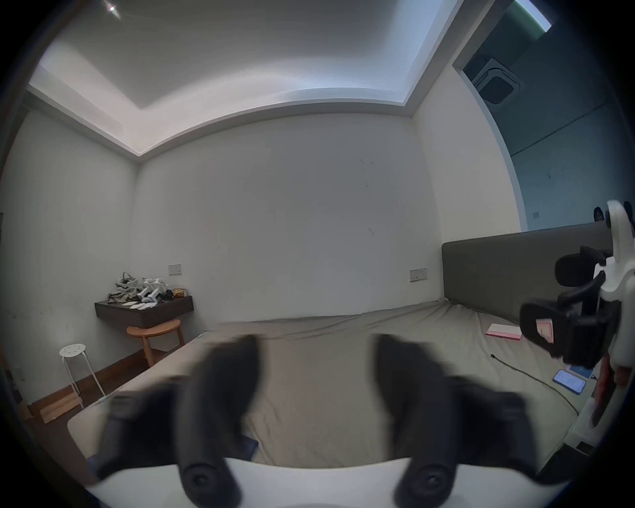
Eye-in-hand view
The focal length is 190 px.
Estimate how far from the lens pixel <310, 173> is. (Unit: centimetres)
146.9 centimetres
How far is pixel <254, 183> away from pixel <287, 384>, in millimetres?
1462 millimetres
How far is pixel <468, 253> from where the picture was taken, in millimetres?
1067 millimetres
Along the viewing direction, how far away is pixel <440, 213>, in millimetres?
1439 millimetres
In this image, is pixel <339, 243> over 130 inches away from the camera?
No
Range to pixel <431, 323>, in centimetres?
99.6 centimetres
